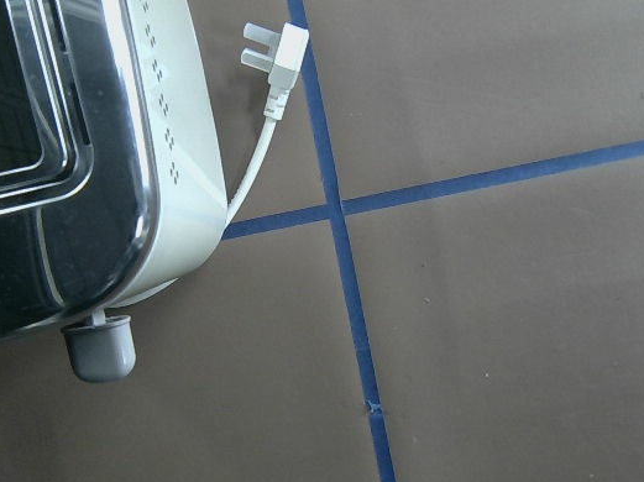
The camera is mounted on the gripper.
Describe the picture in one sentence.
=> A white and black appliance with a grey lever knob, probably a toaster, sits on a brown-grey surface marked with blue lines, with its white power cord and plug lying beside it.
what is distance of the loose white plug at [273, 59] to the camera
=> Estimated at 336 millimeters.
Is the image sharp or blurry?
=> Mostly sharp
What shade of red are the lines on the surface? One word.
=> Blue
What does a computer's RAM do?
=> It temporarily holds the data and programs the computer is currently using.
